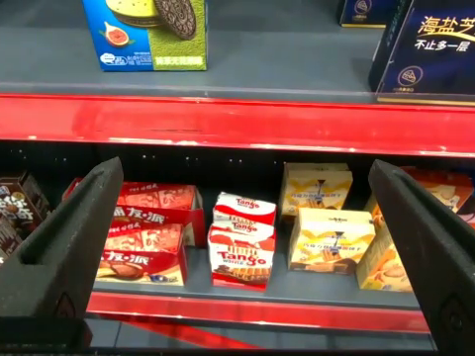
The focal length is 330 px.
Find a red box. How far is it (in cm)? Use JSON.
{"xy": [256, 211], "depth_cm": 52.8}
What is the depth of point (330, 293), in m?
0.601
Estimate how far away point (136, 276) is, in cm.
60.1
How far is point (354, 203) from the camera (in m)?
0.686
